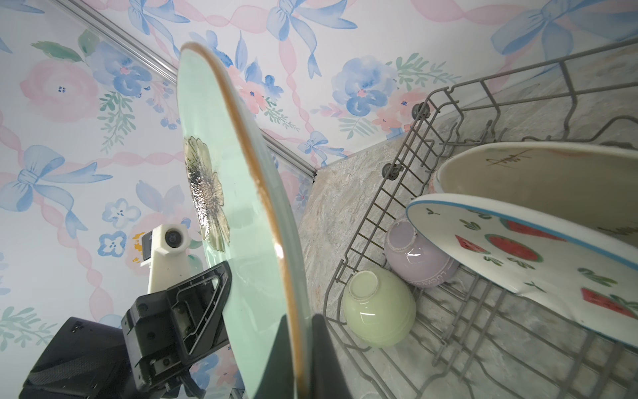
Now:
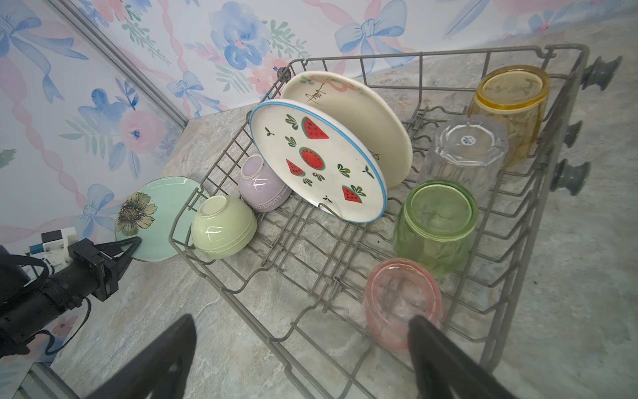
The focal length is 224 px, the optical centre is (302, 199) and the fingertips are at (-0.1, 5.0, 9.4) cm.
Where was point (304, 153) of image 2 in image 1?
[495, 239]
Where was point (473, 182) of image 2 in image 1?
out of view
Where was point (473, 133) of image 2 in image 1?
out of view
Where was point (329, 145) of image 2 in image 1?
[561, 247]
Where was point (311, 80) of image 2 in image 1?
[505, 149]
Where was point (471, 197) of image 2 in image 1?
out of view
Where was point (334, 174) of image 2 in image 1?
[566, 273]
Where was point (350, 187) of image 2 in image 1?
[609, 295]
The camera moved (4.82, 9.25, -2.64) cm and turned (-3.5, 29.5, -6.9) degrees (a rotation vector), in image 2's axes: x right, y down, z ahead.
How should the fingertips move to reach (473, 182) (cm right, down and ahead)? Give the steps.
Match in image 1: out of view, so can't triangulate
Depth ~ 23.9 cm
Right of the camera ~ 18.4 cm
Down from the camera ~ -1.8 cm
From the fingertips = (right, down, depth) - fingertips = (18.4, -1.8, 23.9) - (-0.1, 5.0, 9.4) = (18.5, -6.8, 14.5) cm
Between the fingers? no
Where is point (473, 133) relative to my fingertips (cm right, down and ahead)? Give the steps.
Match in image 1: out of view, so can't triangulate
Depth ~ 24.1 cm
Right of the camera ~ 18.6 cm
Down from the camera ~ -6.7 cm
From the fingertips = (right, down, depth) - fingertips = (18.6, -6.7, 24.1) - (-0.1, 5.0, 9.4) = (18.7, -11.7, 14.7) cm
Between the fingers? no
